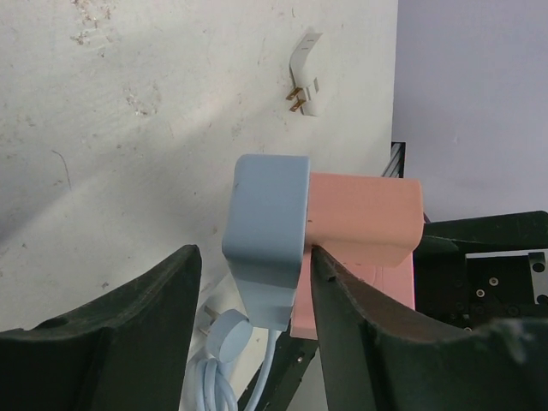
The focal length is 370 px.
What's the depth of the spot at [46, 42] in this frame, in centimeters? about 15.1 cm
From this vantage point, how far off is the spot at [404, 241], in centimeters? about 13.3 cm
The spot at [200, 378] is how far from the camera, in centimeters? about 28.0 cm
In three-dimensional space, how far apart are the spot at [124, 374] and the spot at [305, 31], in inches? about 13.0 in
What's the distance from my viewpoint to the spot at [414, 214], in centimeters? about 13.3 cm
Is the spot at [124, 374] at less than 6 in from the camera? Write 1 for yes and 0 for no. 1
